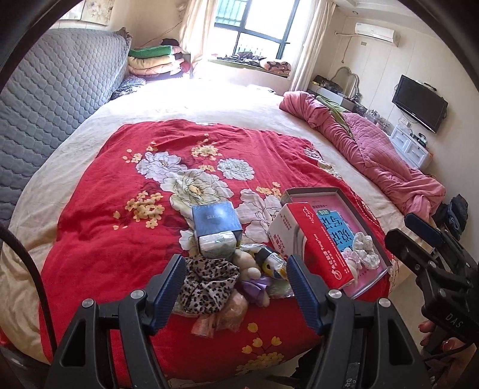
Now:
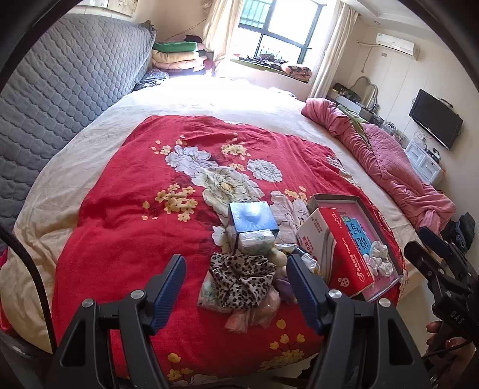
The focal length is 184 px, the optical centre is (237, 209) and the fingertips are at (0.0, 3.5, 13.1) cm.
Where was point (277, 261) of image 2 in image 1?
[241, 263]
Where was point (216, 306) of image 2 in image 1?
[181, 311]
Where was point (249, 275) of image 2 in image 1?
[209, 280]
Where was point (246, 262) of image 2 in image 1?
[206, 266]
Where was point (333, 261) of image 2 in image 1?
[304, 259]
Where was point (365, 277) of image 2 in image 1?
[342, 274]
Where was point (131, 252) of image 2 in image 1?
[102, 262]
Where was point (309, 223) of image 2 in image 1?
[278, 220]
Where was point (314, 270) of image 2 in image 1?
[282, 271]
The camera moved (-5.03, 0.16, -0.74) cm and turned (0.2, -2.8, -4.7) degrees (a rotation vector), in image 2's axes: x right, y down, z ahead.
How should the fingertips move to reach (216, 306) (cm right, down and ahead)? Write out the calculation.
Match in image 1: (181, 311)
Lens distortion: too large to triangulate
Estimated depth ~ 23.7 cm
Right of the camera ~ -3.0 cm
Down from the camera ~ 13.9 cm
From the fingertips = (right, down, depth) - fingertips = (-3.0, 13.9, 23.7) - (0.0, 3.5, 13.1) = (-3.0, 10.4, 10.6) cm
Would closing now pinch that exact spot? no
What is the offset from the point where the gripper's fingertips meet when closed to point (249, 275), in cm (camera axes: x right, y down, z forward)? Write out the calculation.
Match in image 1: (209, 280)
Lens distortion: small
Corrected for the turn = (209, 280) rotated by (-0.2, 2.8, 4.7) degrees = (212, 278)
Disparity in x = 212 - 249 = -37 px
Pixels from centre = 212 - 237 = -25 px
Depth = (focal length * move right - pixels from centre * move ahead) / disparity = (184 * (-5.03) - (-25) * (-0.74)) / (-37) = (-925.52 - 18.5) / (-37) = -944.02 / (-37) = 25.5 cm
Right of the camera ~ 1.6 cm
Down from the camera ~ 9.7 cm
From the fingertips = (right, down, depth) - fingertips = (1.6, 9.7, 25.5) - (0.0, 3.5, 13.1) = (1.6, 6.2, 12.4) cm
Would closing now pinch that exact spot? no
